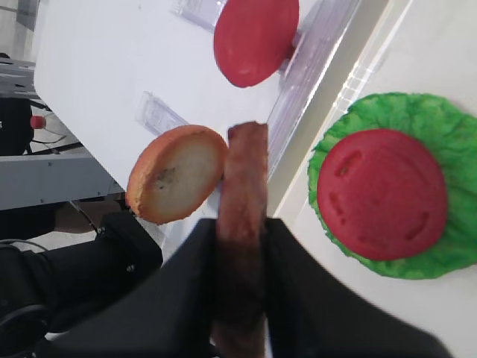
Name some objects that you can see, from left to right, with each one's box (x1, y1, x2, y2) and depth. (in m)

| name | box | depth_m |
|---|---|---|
| bread slice | [126, 125, 227, 224] | 0.299 |
| clear plastic holder | [136, 92, 189, 136] | 0.413 |
| red tomato slice | [214, 0, 299, 87] | 0.255 |
| clear plastic holder | [268, 0, 359, 178] | 0.274 |
| green lettuce leaf | [308, 93, 477, 280] | 0.221 |
| red tomato slice | [318, 129, 448, 260] | 0.237 |

